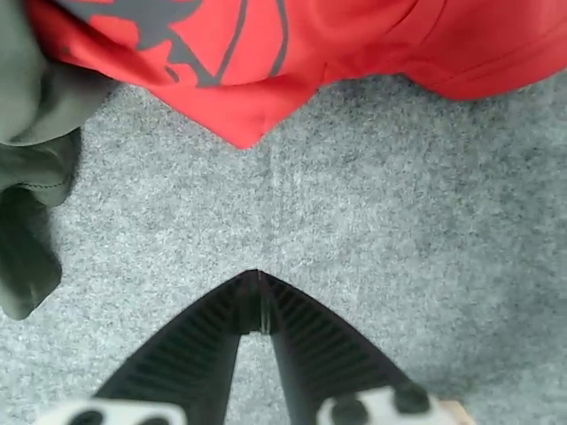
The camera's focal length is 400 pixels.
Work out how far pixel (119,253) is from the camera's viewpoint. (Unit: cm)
22.7 cm
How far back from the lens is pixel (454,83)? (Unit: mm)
180 mm
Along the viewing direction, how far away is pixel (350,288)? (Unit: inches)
9.0 in
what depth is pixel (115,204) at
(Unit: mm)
219 mm
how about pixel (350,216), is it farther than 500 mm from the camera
no
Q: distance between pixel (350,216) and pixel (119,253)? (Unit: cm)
13.1 cm
